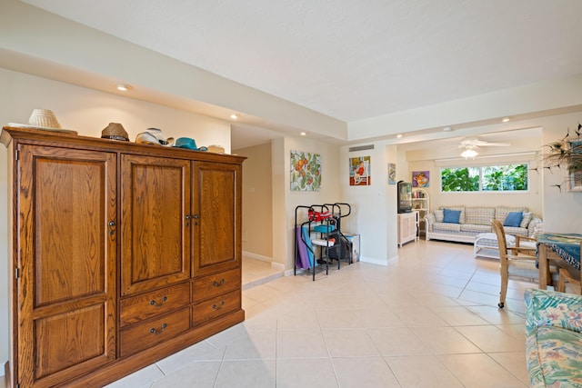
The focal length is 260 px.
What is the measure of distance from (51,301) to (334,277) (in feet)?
11.1

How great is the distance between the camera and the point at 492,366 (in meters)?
1.95

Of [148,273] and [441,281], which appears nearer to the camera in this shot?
[148,273]

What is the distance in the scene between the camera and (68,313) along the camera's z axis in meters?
1.66

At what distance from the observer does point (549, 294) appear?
1696mm

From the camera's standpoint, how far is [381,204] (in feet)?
15.6

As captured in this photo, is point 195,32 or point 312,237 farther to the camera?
point 312,237

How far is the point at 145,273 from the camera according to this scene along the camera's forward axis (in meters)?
1.99

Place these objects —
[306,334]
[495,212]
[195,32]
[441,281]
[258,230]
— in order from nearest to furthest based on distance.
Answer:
[195,32], [306,334], [441,281], [258,230], [495,212]

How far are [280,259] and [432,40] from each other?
11.3 ft

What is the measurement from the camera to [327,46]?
87.4 inches

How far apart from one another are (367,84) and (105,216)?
289cm

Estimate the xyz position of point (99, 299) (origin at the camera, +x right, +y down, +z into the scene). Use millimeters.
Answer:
(-1328, 732, 1777)

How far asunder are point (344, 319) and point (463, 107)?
10.4 feet

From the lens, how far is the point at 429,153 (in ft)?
24.9

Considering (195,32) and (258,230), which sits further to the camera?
(258,230)

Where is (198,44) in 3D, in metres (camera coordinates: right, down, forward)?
(-0.79, -1.28, 2.19)

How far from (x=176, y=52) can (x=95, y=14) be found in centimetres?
61

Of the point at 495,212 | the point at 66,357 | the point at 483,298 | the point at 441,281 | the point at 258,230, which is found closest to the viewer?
the point at 66,357

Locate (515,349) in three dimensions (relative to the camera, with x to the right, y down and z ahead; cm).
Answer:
(189, 131, 216)

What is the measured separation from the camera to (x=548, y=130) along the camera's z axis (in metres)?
3.26

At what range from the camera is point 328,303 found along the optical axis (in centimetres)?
312

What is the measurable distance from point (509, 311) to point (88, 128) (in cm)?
466
